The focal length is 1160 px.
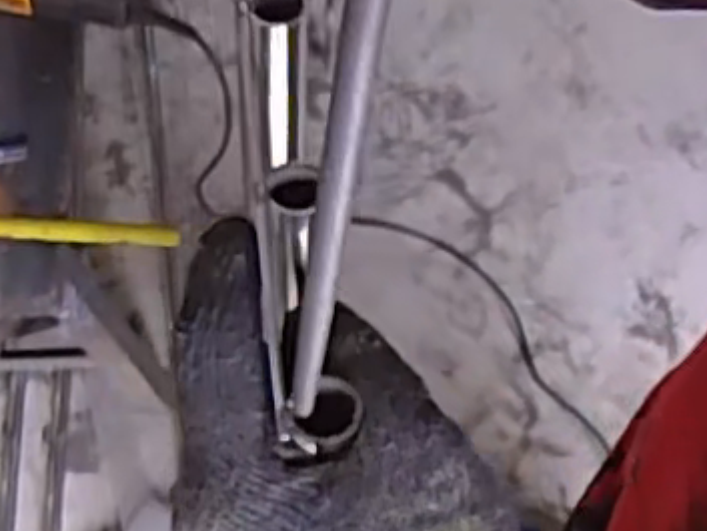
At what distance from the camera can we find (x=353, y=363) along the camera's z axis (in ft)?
1.035

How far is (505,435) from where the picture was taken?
1.382 metres

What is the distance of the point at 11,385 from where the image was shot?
140.8 centimetres

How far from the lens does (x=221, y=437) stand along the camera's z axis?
0.301 meters

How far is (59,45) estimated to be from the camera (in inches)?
46.30

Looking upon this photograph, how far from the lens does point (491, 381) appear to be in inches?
55.78

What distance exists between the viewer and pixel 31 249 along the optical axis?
1.059 m

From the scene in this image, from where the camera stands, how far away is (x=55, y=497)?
52.65 inches

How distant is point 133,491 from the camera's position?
4.379 ft

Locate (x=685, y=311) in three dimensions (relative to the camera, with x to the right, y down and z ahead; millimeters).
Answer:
(415, 58, 1467)

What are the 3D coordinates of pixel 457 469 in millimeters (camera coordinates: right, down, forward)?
(27, 53, 304)
